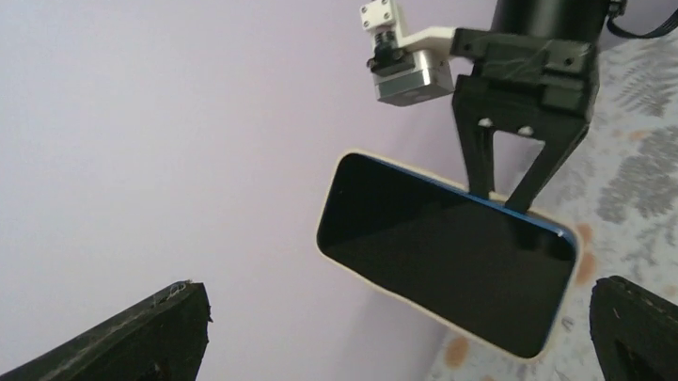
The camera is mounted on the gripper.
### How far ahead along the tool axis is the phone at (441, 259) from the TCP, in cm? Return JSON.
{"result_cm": 11}

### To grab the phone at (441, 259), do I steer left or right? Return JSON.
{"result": "right"}

